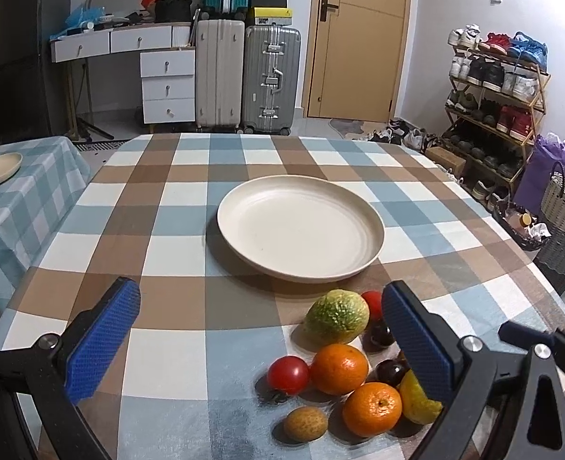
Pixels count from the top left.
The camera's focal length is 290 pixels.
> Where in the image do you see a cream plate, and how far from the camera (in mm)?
(301, 227), 361 mm
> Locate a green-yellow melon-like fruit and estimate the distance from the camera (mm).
(336, 317), 214 mm
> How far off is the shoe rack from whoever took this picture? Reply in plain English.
The photo places the shoe rack at a depth of 1145 mm.
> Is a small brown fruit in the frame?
yes
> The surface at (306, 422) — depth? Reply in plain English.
The camera depth at the surface at (306, 422) is 158 mm.
